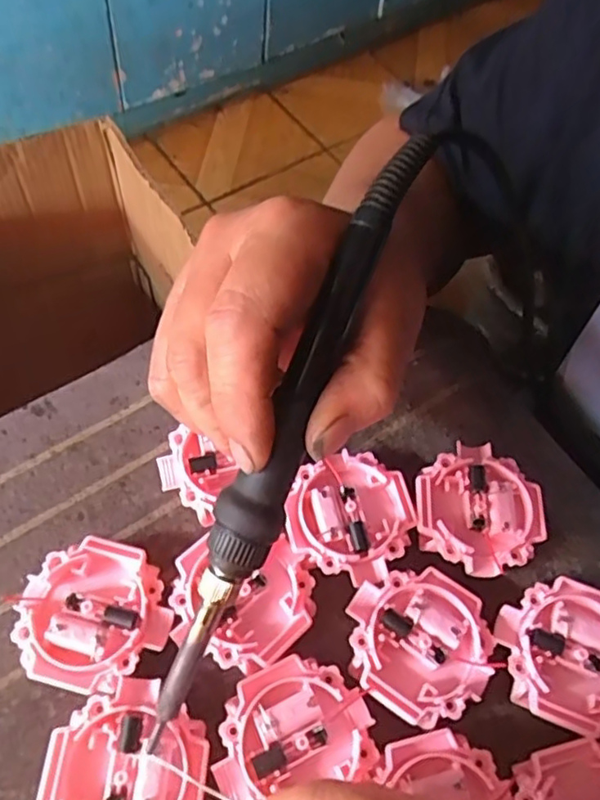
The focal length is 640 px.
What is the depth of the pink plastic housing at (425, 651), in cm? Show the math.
Endpoints: (427, 568), (426, 730)
True span ≈ 6.1 cm
Span in the image = √((427 - 426)² + (730 - 568)²) = 162 px
Distance from the camera = focal length · true span / span in the image = 640 · 6.1 / 162 = 24.1 cm
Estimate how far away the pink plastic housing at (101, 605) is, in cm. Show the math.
Endpoints: (15, 612), (173, 613)
True span ≈ 5.9 cm
Span in the image = √((173 - 15)² + (613 - 612)²) = 158 px
Distance from the camera = focal length · true span / span in the image = 640 · 5.9 / 158 = 23.9 cm
